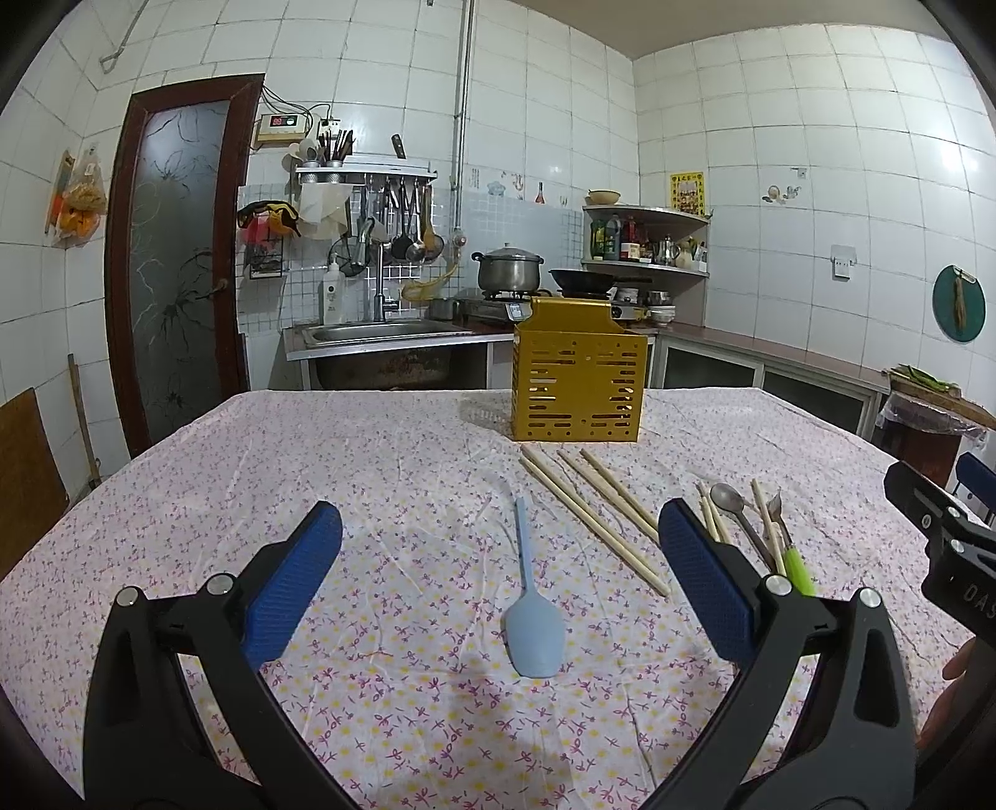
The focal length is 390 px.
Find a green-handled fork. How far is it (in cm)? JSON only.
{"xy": [794, 558], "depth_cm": 20.3}
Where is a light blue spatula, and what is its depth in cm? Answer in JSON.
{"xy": [533, 608], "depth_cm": 19.6}
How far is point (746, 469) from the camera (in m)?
0.36
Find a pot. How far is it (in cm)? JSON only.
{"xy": [508, 268], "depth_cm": 138.6}
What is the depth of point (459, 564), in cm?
24.1
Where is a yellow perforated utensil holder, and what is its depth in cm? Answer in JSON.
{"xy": [577, 374], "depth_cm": 42.3}
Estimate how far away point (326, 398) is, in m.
0.57
